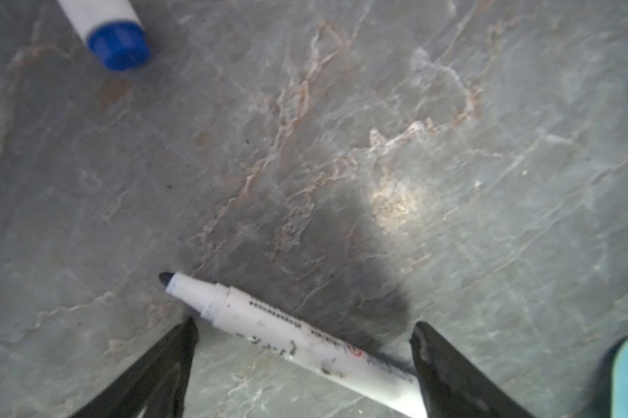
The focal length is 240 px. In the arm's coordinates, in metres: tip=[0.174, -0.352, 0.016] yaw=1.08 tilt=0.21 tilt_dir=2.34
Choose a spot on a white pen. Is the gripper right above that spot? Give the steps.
White pen: pixel (237, 313)
Going straight down, the gripper lands at: (294, 341)
Offset right in the picture ≈ -0.021 m
Offset up in the picture ≈ 0.017 m
Picture right, in the arm's axes = (cos(yaw), sin(yaw)) = (cos(1.08), sin(1.08)) = (0.471, 0.882)
Picture up, in the arm's axes = (-sin(yaw), cos(yaw)) = (-0.882, 0.471)
Move = offset right * picture right + offset up * picture up = -0.021 * (0.471, 0.882) + 0.017 * (-0.882, 0.471) = (-0.025, -0.011) m
New position = tip + move = (0.174, -0.352) + (-0.025, -0.011) = (0.149, -0.363) m
Distance to move = sqrt((-0.025)^2 + (-0.011)^2) = 0.027 m
Lined up (within 0.02 m)? 0.027 >= 0.02, so no
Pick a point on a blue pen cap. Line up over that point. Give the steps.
Blue pen cap: pixel (115, 41)
Going straight down, the gripper lands at: (294, 341)
Offset right in the picture ≈ -0.045 m
Offset up in the picture ≈ 0.094 m
Picture right, in the arm's axes = (cos(yaw), sin(yaw)) = (cos(1.08), sin(1.08)) = (0.471, 0.882)
Picture up, in the arm's axes = (-sin(yaw), cos(yaw)) = (-0.882, 0.471)
Move = offset right * picture right + offset up * picture up = -0.045 * (0.471, 0.882) + 0.094 * (-0.882, 0.471) = (-0.104, 0.005) m
New position = tip + move = (0.174, -0.352) + (-0.104, 0.005) = (0.070, -0.347) m
Distance to move = sqrt((-0.104)^2 + 0.005^2) = 0.104 m
Lined up already (within 0.02 m)? 0.104 >= 0.02, so no
